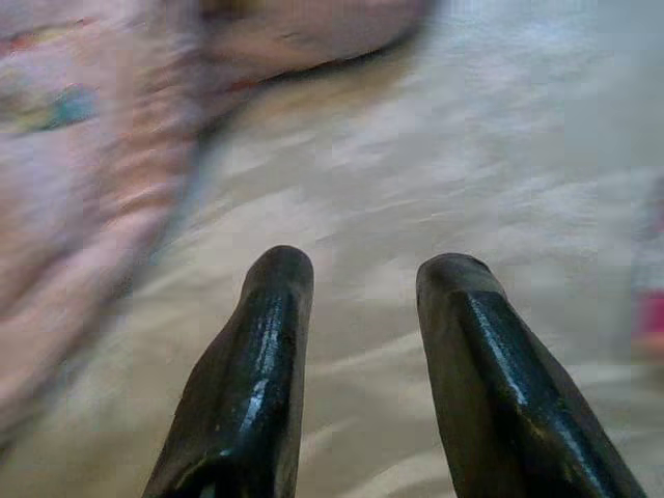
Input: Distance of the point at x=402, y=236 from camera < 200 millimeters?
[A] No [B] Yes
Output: [A] No
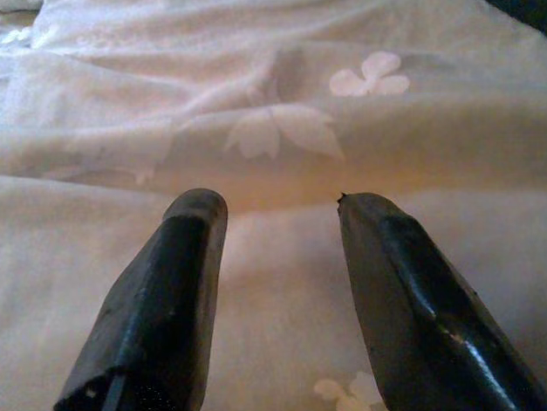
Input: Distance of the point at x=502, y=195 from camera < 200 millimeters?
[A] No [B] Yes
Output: [B] Yes
